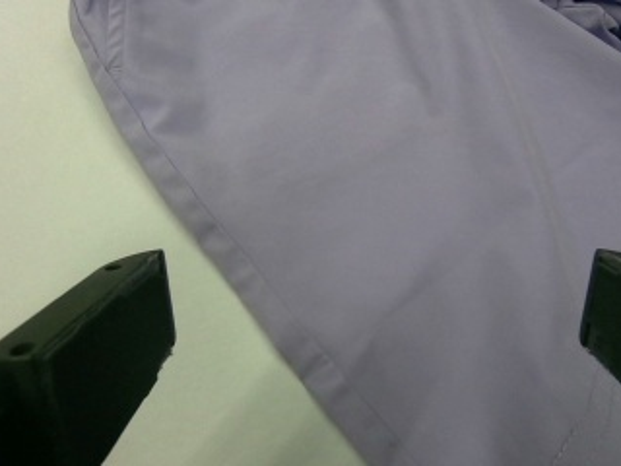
camera to the spot at 113,39 distance pls
Use a full sentence. -> The distance from the camera to the spot at 113,39 is 23.2 cm.
camera to the spot at 148,199 distance pls
Use a full sentence. -> The distance from the camera to the spot at 148,199 is 18.0 cm.
camera to the spot at 610,74 distance pls
Use a full sentence. -> The distance from the camera to the spot at 610,74 is 20.9 cm.
camera to the spot at 490,402 distance pls
Use a full sentence. -> The distance from the camera to the spot at 490,402 is 13.4 cm.
camera to the spot at 602,428 distance pls
Use a full sentence. -> The distance from the camera to the spot at 602,428 is 12.8 cm.
